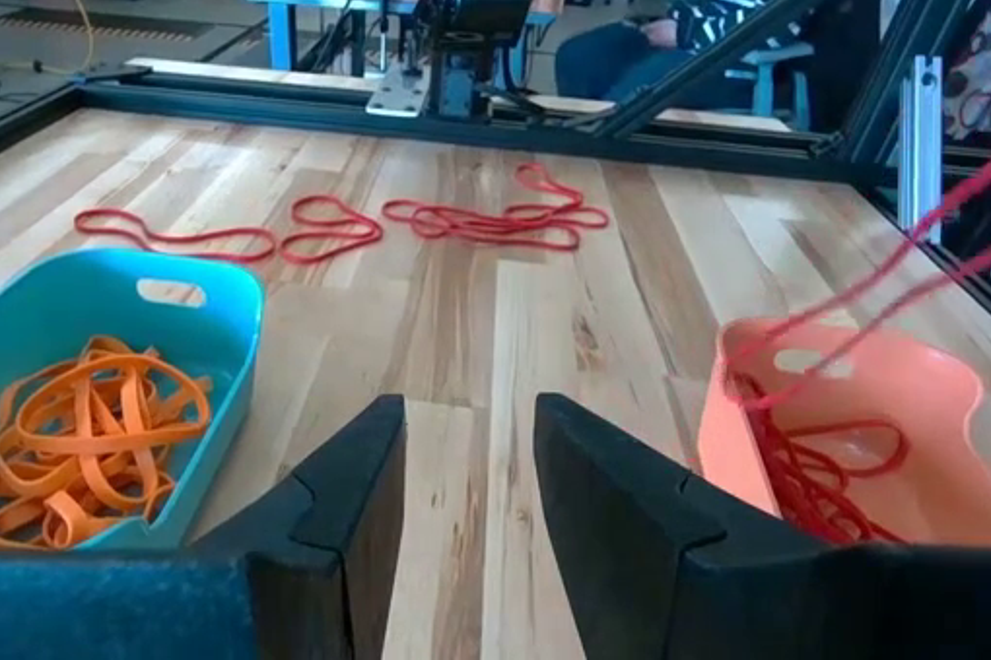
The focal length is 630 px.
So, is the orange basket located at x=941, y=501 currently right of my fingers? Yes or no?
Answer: Yes
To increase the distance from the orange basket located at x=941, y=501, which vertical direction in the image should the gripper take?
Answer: Up
